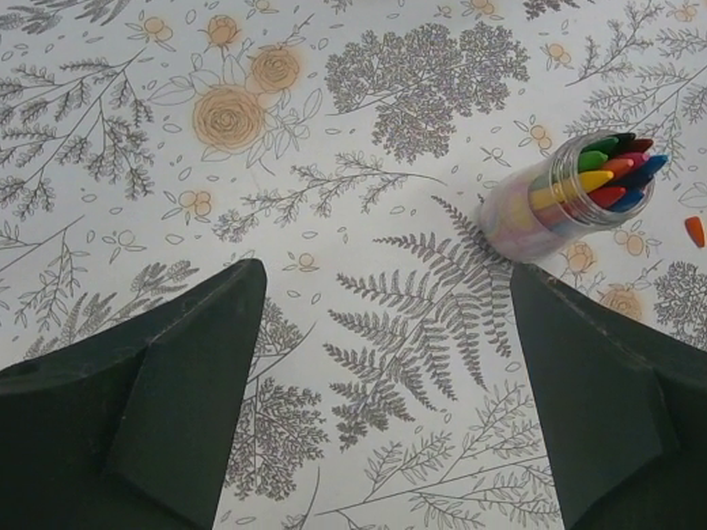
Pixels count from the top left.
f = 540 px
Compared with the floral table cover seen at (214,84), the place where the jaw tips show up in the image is lower.
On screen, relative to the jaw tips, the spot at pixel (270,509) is lower.
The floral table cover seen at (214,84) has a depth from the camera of 0.307 metres.
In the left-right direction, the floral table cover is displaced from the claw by 0.102 metres left.
